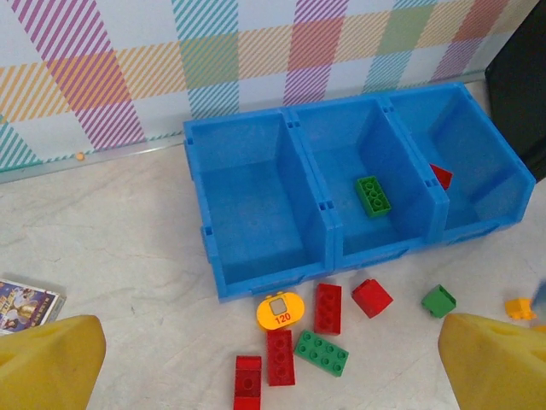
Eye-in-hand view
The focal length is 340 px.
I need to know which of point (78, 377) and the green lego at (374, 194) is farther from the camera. green lego at (374, 194)
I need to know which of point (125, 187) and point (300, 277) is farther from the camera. point (125, 187)
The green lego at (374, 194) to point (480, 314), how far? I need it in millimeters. 231
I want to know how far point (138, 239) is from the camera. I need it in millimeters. 498
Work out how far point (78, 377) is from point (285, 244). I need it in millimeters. 434
